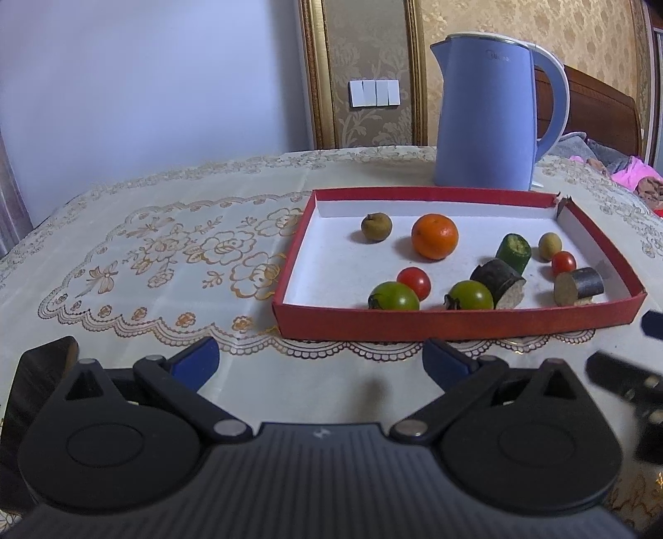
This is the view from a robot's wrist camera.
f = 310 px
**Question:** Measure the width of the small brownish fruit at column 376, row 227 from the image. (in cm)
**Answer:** 3 centimetres

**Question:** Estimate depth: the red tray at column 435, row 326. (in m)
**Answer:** 0.18 metres

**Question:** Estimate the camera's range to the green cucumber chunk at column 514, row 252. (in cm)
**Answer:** 23 centimetres

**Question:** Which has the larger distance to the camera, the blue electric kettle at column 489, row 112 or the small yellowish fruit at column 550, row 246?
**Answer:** the blue electric kettle

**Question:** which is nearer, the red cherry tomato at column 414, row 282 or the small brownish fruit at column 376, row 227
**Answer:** the red cherry tomato

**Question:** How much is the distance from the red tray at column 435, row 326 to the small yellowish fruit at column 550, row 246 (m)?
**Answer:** 0.17 metres

